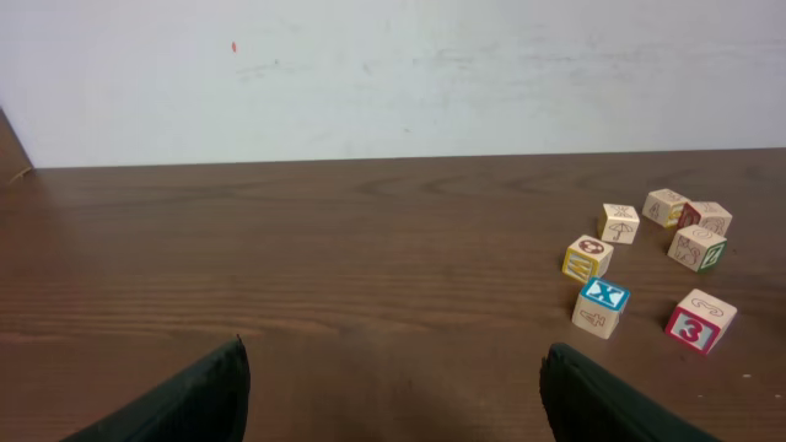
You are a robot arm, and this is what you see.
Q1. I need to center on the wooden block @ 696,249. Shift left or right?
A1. Right.

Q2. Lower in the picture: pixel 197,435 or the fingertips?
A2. Pixel 197,435.

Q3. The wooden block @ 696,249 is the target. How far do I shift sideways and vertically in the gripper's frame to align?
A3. 274 millimetres right, then 109 millimetres down.

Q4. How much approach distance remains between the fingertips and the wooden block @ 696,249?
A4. 241 millimetres.

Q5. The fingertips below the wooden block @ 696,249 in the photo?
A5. Yes.

